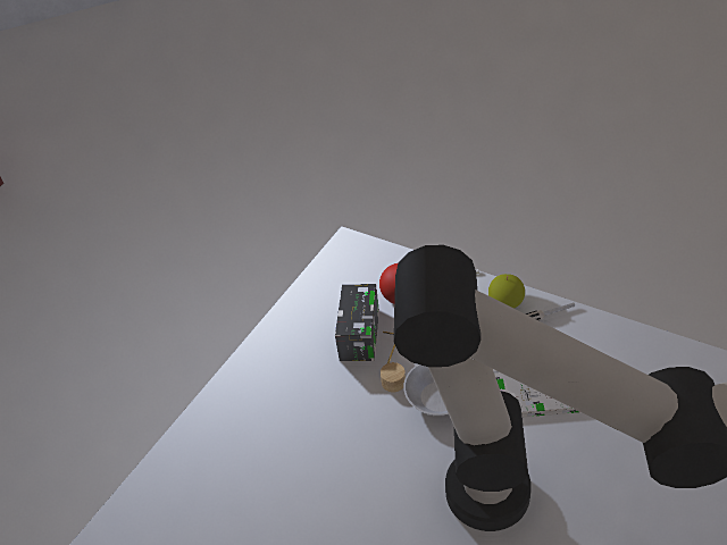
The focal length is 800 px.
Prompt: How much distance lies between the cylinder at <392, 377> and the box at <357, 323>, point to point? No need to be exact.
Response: 0.1 meters

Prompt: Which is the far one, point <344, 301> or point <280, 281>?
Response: point <280, 281>

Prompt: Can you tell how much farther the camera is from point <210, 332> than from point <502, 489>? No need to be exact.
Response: 1.3 meters

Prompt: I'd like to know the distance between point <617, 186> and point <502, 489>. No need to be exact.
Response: 1.8 meters

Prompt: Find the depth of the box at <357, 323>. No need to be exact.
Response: 1.4 meters

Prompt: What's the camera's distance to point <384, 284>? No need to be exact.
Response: 1.5 meters

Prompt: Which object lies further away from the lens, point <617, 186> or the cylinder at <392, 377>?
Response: point <617, 186>

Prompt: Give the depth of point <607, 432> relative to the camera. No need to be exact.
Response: 1.3 meters

